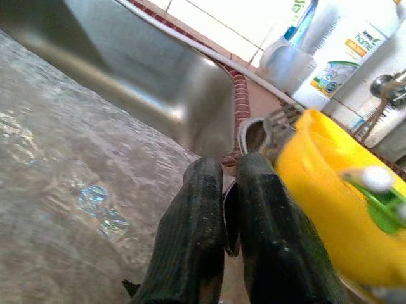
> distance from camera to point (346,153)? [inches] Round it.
8 in
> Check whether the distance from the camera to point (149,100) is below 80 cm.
yes
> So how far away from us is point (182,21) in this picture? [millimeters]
483 mm
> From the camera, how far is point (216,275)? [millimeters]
61 mm
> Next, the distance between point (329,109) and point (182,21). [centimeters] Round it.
35 cm
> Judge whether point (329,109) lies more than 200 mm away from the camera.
yes
